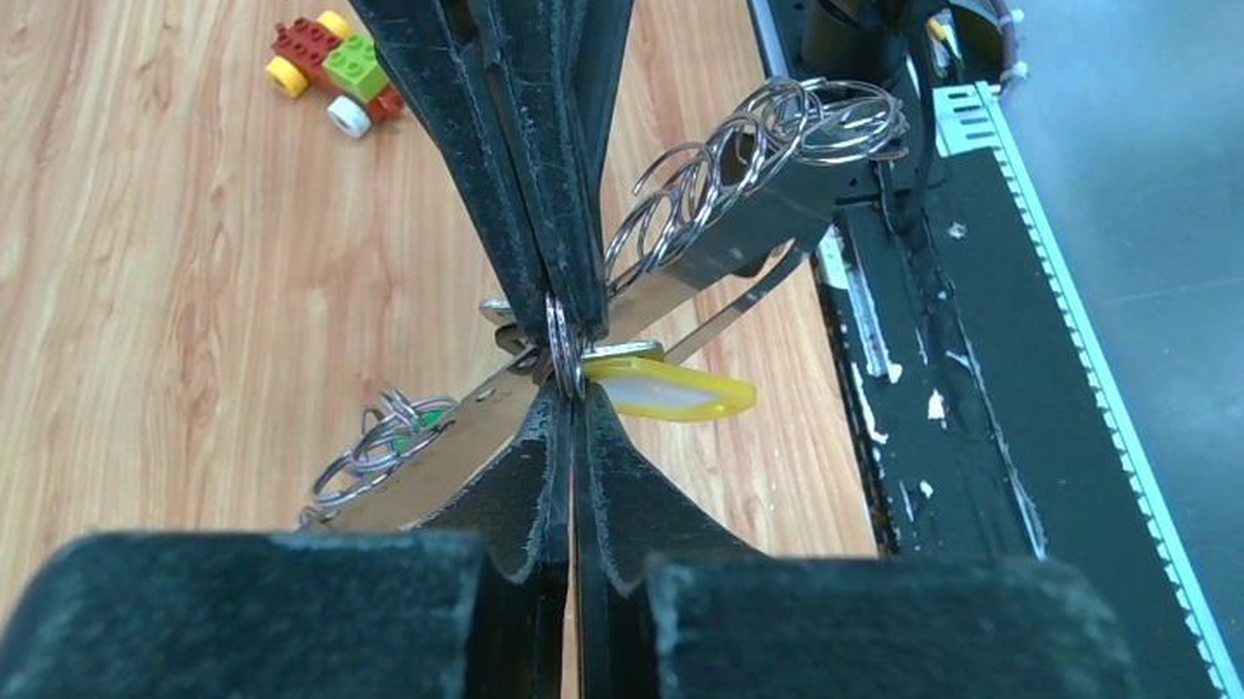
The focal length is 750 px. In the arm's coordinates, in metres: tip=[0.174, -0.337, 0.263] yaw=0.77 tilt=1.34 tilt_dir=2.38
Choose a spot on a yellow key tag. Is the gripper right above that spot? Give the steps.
Yellow key tag: pixel (656, 390)
Spot straight below the gripper: (573, 397)
Error right in the picture ≈ 0.017 m
Error up in the picture ≈ 0.000 m
Picture right, in the arm's axes = (cos(yaw), sin(yaw)) = (cos(0.77), sin(0.77)) = (0.718, 0.696)
Picture up, in the arm's axes = (-sin(yaw), cos(yaw)) = (-0.696, 0.718)
Move = error right × picture right + error up × picture up = 0.017 × (0.718, 0.696) + 0.000 × (-0.696, 0.718) = (0.012, 0.012) m
Goal = tip + move = (0.174, -0.337) + (0.012, 0.012) = (0.186, -0.325) m
Length of the move = √(0.012² + 0.012²) = 0.017 m
Lined up (within 0.02 m)? 0.017 < 0.02, so yes
